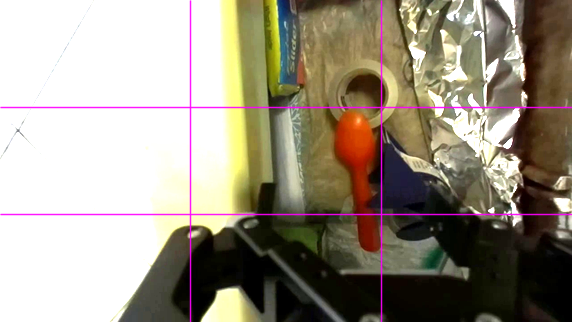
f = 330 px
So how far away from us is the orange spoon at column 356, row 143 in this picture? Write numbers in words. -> two hundred eighty-one millimetres
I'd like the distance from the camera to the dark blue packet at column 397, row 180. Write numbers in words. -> two hundred sixty-nine millimetres
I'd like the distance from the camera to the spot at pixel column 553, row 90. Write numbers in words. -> two hundred forty-nine millimetres
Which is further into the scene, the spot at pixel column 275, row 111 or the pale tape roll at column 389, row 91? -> the spot at pixel column 275, row 111
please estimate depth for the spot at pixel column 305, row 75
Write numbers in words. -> three hundred thirty-three millimetres
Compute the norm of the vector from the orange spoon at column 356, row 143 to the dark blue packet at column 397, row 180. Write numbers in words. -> forty-six millimetres
